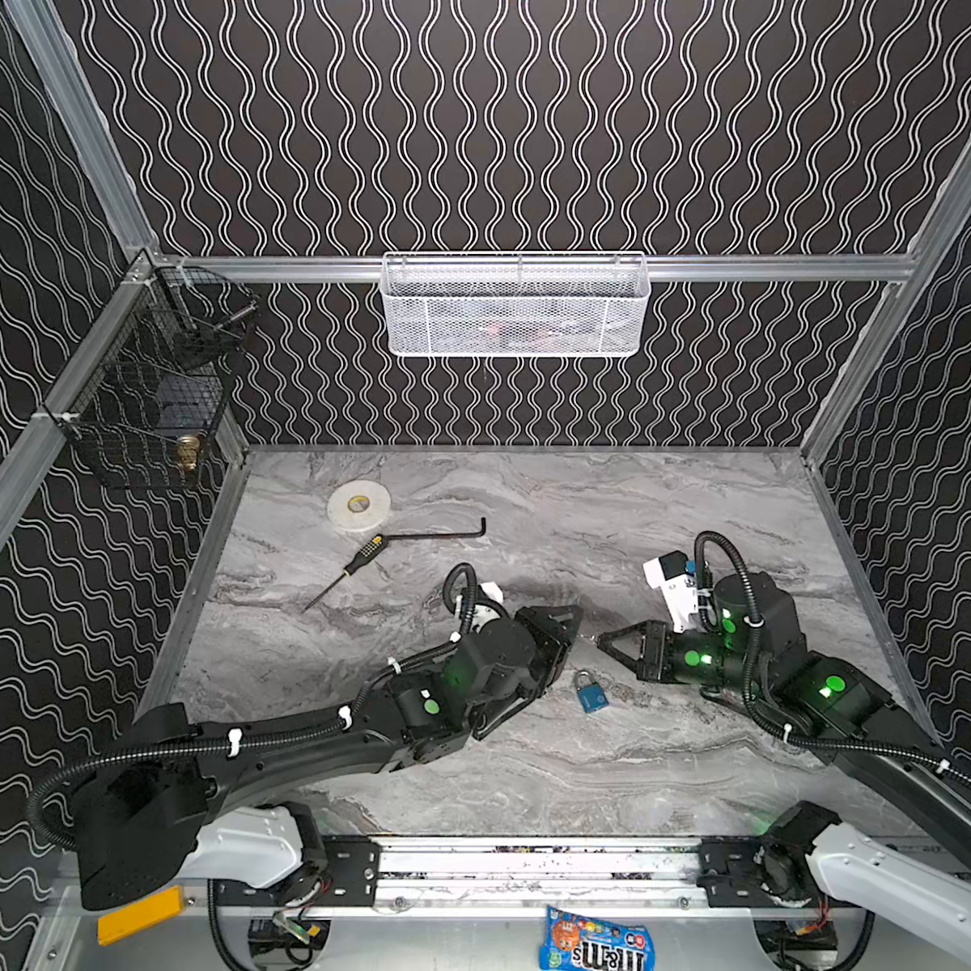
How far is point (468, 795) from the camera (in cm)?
82.3
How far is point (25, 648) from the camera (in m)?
0.698
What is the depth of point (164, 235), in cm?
92.6
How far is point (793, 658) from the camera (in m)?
0.570
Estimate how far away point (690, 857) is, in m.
0.779
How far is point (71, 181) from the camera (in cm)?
79.7
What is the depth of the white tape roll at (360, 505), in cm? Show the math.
Edge pixels: (328, 505), (391, 505)
True size ≈ 11.8 cm
Size in pixels = 391 - 328 = 63 px
Focal length ≈ 600 px
Depth = focal length × true size / size in pixels = 600 × 11.8 / 63 = 112.4 cm
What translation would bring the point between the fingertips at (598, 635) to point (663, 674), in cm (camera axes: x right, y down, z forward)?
5.3, 2.3, -9.1
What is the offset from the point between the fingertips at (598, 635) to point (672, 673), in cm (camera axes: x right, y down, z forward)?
6.6, 2.4, -8.2
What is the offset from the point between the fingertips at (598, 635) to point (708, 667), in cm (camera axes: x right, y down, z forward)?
9.4, 1.1, -11.0
